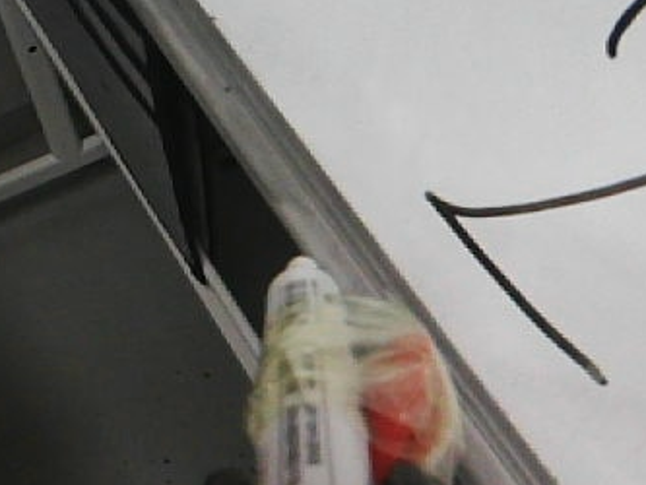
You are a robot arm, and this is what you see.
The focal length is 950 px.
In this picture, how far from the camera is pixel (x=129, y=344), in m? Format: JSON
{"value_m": 1.246}
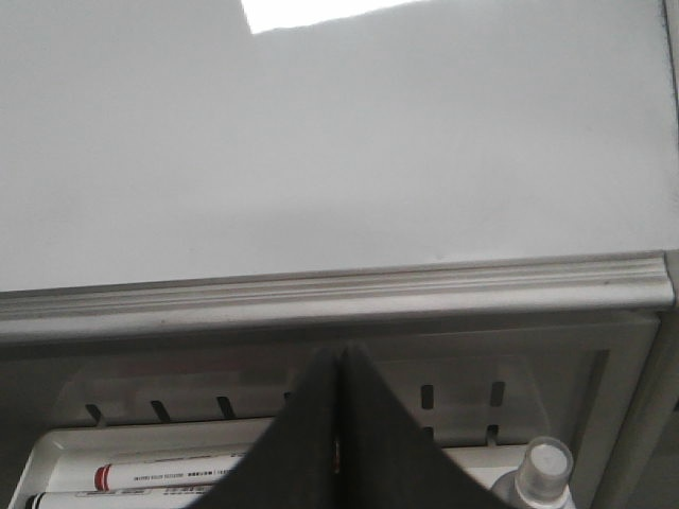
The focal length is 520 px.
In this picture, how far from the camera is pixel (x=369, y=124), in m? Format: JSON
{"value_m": 0.196}
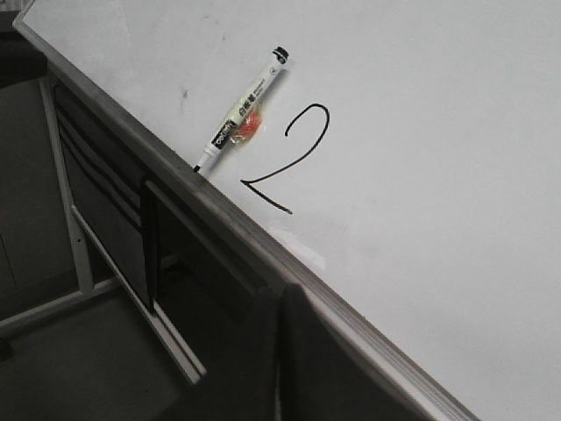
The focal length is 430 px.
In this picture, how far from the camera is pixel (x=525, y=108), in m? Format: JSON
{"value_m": 0.280}
